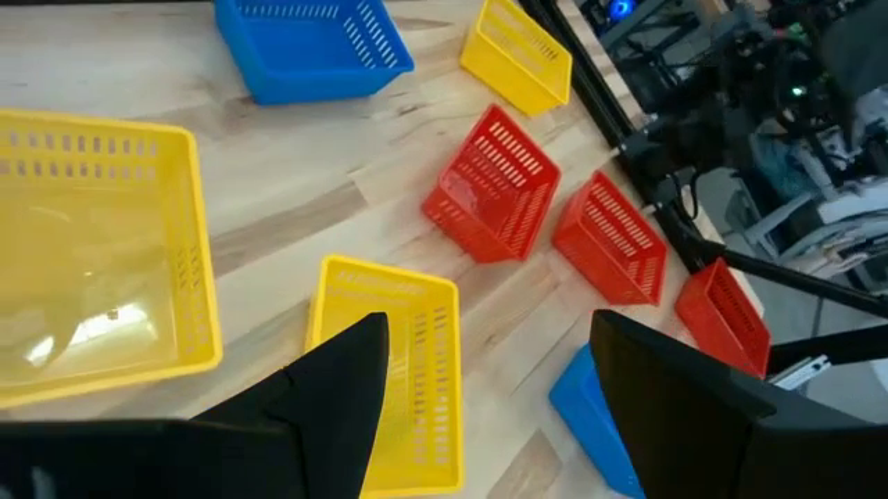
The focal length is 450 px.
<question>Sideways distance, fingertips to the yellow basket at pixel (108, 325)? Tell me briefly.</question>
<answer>Maybe 8.5 inches left.</answer>
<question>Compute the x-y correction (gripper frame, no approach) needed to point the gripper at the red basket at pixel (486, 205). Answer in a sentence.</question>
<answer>In the gripper's own frame, pointing the fingers straight at the red basket at pixel (486, 205) calls for a shift of 1.2 inches right and 2.6 inches down.</answer>
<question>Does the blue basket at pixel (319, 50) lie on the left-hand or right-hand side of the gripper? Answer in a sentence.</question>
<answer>It's left for the blue basket at pixel (319, 50).</answer>
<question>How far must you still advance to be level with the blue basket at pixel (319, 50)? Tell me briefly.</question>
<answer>15.2 inches from the fingertips.</answer>
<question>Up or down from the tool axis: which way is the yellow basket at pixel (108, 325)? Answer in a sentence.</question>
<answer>In the gripper's frame, the vertical direction toward the yellow basket at pixel (108, 325) is down.</answer>
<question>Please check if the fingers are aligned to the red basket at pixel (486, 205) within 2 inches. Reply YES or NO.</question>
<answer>NO</answer>
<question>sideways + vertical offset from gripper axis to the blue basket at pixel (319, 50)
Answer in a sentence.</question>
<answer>In the end effector's frame, pointing the fingers straight at the blue basket at pixel (319, 50) calls for a shift of 5.5 inches left and 3.7 inches up.</answer>
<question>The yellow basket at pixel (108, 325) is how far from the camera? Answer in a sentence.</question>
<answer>The yellow basket at pixel (108, 325) sits about 10.6 inches away.</answer>
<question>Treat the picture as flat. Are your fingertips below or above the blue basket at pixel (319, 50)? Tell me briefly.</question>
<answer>The fingertips appear below the blue basket at pixel (319, 50) in the picture.</answer>
